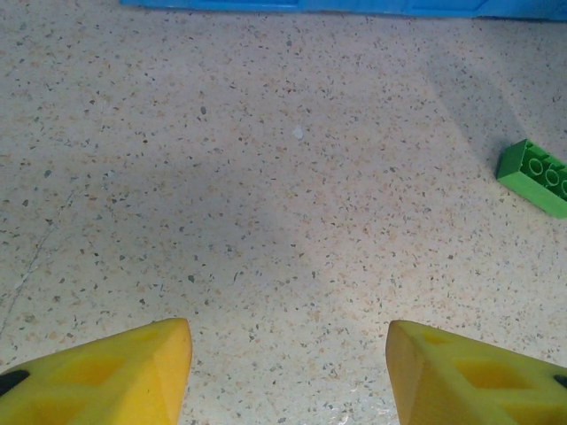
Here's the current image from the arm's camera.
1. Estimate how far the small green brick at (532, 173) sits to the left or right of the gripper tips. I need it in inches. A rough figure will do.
7 inches to the right or so.
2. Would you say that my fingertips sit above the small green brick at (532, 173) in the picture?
No.
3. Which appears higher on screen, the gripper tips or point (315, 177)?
Point (315, 177) is higher in the picture.
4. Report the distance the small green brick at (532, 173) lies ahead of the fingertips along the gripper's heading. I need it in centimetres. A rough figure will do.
18 centimetres along the approach axis.
